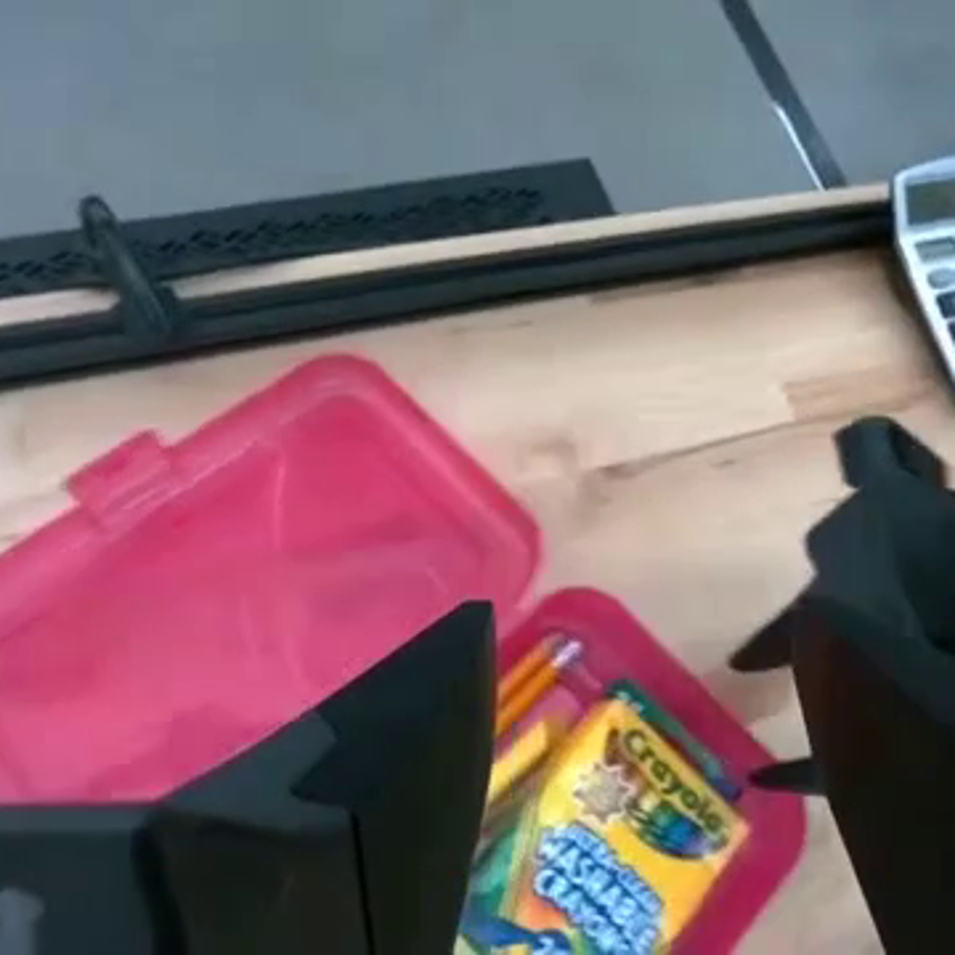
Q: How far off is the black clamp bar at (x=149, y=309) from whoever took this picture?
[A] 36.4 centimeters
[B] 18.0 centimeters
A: [A] 36.4 centimeters
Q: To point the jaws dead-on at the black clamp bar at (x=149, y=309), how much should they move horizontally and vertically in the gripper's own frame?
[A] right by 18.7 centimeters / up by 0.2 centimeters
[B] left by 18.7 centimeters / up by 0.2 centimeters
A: [B] left by 18.7 centimeters / up by 0.2 centimeters
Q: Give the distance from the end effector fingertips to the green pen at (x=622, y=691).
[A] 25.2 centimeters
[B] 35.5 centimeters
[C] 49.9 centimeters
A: [A] 25.2 centimeters
